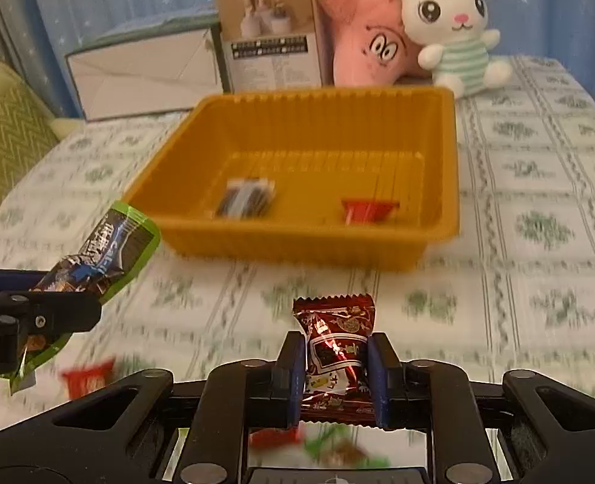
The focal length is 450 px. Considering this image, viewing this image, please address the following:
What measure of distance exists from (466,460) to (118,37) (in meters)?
0.71

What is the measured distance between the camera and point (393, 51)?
1.778 ft

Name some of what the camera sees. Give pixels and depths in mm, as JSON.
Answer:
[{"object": "packet", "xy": [112, 245], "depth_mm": 207}, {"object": "red foil candy", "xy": [338, 338], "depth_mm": 139}, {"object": "tray", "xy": [449, 155], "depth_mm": 325}]

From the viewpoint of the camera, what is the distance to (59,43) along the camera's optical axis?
116.9cm

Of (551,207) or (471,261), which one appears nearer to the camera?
(471,261)

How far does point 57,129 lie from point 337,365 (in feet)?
4.55

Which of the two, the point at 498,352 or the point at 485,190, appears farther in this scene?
the point at 485,190

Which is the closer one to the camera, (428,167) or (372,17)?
(428,167)

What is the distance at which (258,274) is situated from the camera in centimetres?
35.8

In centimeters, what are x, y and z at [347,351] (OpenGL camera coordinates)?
(1.5, -3.3, -13.5)

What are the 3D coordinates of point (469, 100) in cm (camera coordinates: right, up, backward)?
(21.6, 18.1, -52.8)

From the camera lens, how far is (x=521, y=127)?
46.1cm

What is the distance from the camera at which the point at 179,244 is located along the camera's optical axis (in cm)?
37.0

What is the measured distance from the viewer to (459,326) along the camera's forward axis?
11.25 inches

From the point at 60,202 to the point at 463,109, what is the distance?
0.51 meters

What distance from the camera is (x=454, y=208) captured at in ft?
0.93

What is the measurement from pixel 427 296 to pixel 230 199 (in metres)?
0.19

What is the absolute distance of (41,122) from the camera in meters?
1.18
